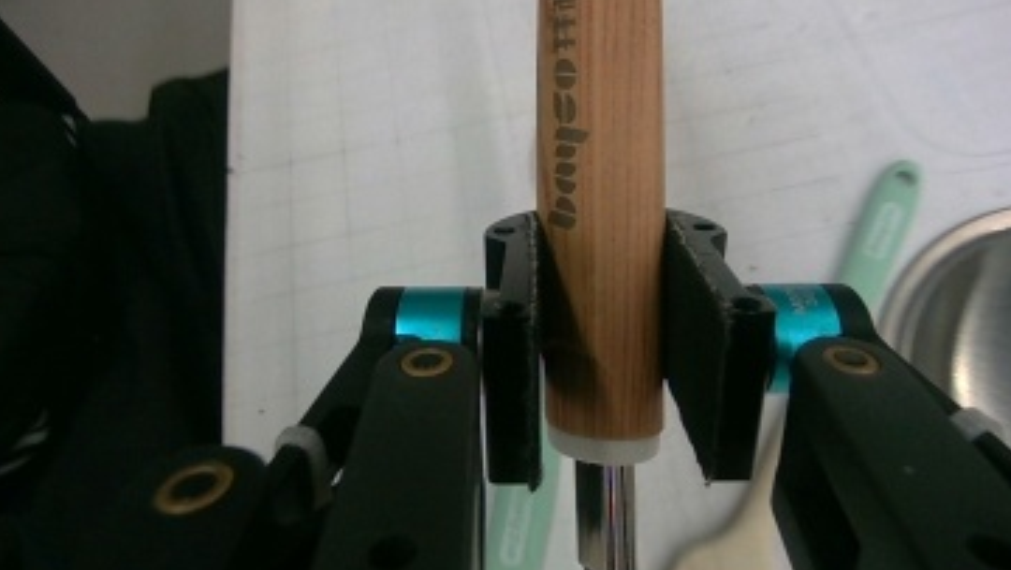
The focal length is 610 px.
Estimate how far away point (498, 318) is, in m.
0.077
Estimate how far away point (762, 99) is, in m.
0.252
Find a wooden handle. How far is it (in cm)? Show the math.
Pixel: (599, 88)
Opposite edges: (540, 183), (661, 183)
Size in pixels = 661 - 540 = 121 px
True size ≈ 2.0 cm
Depth = focal length * true size / size in pixels = 610 * 2.0 / 121 = 10.1 cm
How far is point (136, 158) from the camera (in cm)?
40.8
